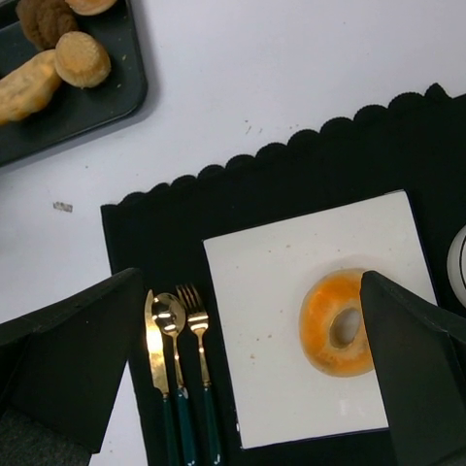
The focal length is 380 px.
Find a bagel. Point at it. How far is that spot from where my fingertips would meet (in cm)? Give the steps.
Where the fingertips would meet: at (249, 279), depth ≈ 14.9 cm
Bagel: at (339, 354), depth ≈ 33.4 cm
Forward = object depth − fingertip depth = 33.4 − 14.9 = 18.5 cm
Right of the fingertips ≈ 7.1 cm
Down from the fingertips ≈ 9.0 cm
Total distance = √(forward² + right² + down²) = √(18.5² + 7.1² + 9.0²) = 21.8 cm
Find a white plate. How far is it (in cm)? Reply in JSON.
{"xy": [266, 266], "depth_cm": 39.3}
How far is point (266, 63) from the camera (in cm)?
44.3
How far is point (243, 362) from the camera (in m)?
0.383
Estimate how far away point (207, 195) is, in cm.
43.0
